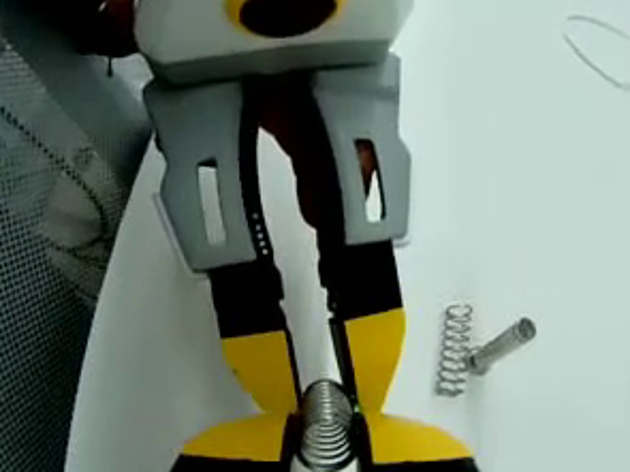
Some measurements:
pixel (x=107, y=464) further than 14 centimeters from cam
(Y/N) Y
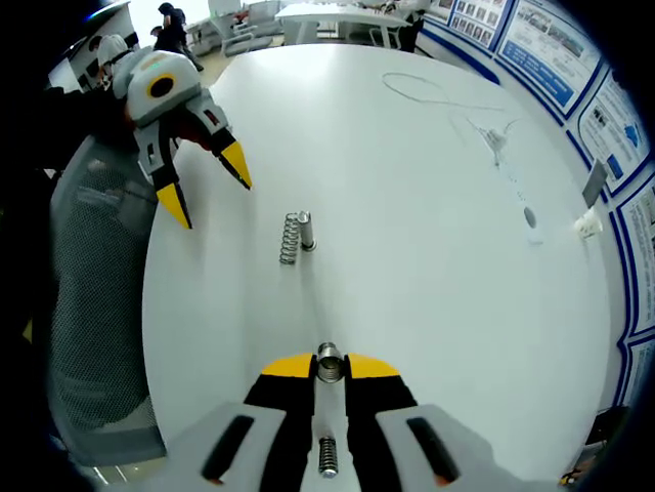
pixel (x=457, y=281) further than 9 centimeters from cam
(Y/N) Y
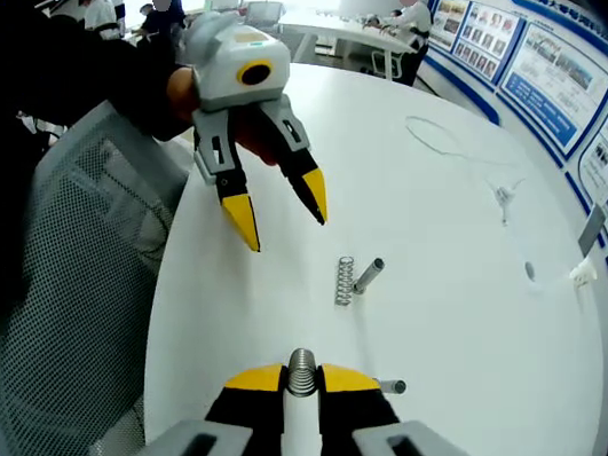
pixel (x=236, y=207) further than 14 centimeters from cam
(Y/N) Y
